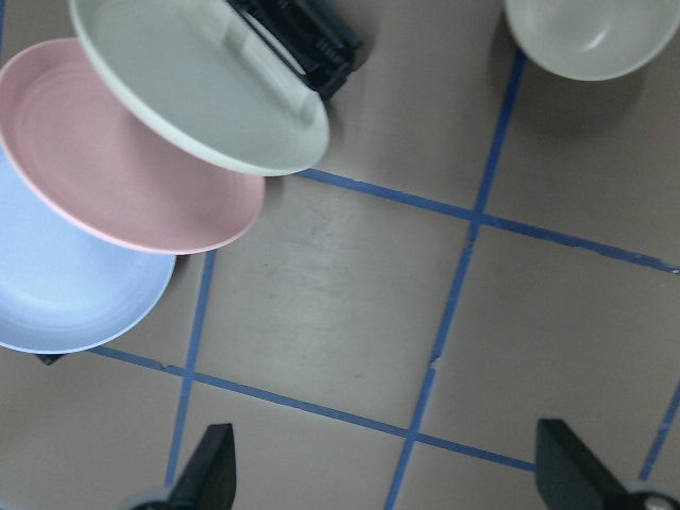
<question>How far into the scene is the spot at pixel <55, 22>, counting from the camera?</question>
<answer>17.9 in.</answer>
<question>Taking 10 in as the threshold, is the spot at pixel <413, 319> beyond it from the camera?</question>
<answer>Yes.</answer>
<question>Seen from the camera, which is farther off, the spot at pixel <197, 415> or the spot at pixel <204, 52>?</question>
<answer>The spot at pixel <197, 415>.</answer>
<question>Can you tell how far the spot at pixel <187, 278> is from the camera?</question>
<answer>19.6 in.</answer>
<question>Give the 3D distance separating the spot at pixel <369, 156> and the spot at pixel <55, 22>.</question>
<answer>12.5 in.</answer>
